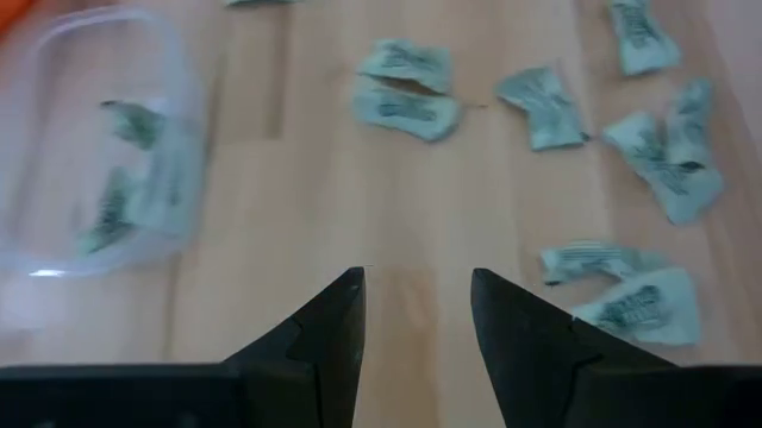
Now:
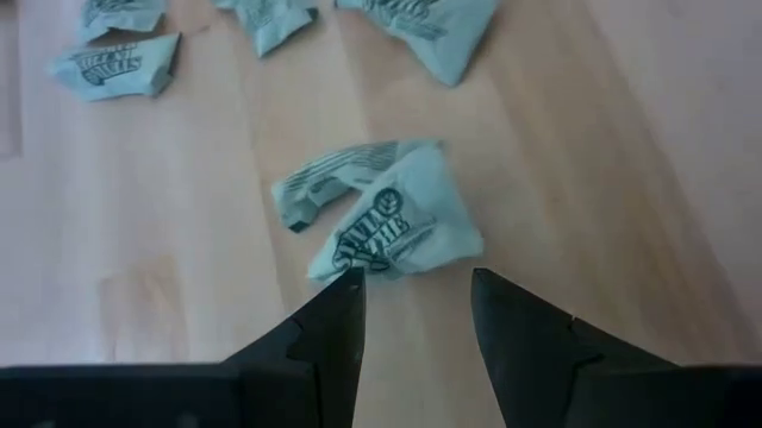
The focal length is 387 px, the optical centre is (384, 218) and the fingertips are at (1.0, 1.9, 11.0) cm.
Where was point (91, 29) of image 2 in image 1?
[387, 69]
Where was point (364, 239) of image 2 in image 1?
[622, 312]
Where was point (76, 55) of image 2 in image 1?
[379, 89]
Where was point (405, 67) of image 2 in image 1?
[645, 200]
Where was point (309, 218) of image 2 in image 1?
[564, 280]
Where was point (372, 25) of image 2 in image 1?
[624, 162]
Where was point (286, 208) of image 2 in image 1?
[557, 271]
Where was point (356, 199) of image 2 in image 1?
[612, 282]
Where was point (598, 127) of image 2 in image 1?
out of view
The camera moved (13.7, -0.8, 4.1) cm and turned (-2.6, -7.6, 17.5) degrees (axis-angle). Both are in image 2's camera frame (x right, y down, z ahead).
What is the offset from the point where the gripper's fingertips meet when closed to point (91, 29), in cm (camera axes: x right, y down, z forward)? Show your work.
Same point in image 1: (387, 69)
Lens distortion: small
With the camera's turn undone = (387, 69) rotated by (2.6, 7.6, -17.5) degrees = (390, 47)
Disparity in x = 390 - 91 = 299 px
Pixels from centre = 390 - 384 = 6 px
Depth = (focal length * move right - pixels from centre * move ahead) / disparity = (387 * 13.7 - 6 * 4.1) / 299 = (5301.9 - 24.6) / 299 = 5277.3 / 299 = 17.6 cm
Right of the camera ≈ -13.5 cm
Down from the camera ≈ -8.8 cm
From the fingertips = (right, down, depth) - fingertips = (-13.5, -8.8, 17.6) - (1.0, 1.9, 11.0) = (-14.5, -10.7, 6.6) cm
Between the fingers? no
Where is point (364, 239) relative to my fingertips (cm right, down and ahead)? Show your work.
Same point in image 1: (622, 312)
Lens distortion: small
With the camera's turn undone = (622, 312) rotated by (2.6, 7.6, -17.5) degrees = (714, 211)
Disparity in x = 714 - 364 = 350 px
Pixels from centre = 714 - 384 = 330 px
Depth = (focal length * move right - pixels from centre * move ahead) / disparity = (387 * 13.7 - 330 * 4.1) / 350 = (5301.9 - 1353) / 350 = 3948.9 / 350 = 11.3 cm
Right of the camera = (x - centre x) * depth / focal length = (364 - 384) * 11.3 / 387 = -0.6 cm
Down from the camera = (y - centre y) * depth / focal length = (239 - 218) * 11.3 / 387 = 0.6 cm
From the fingertips = (right, down, depth) - fingertips = (-0.6, 0.6, 11.3) - (1.0, 1.9, 11.0) = (-1.6, -1.3, 0.3) cm
Between the fingers? maybe
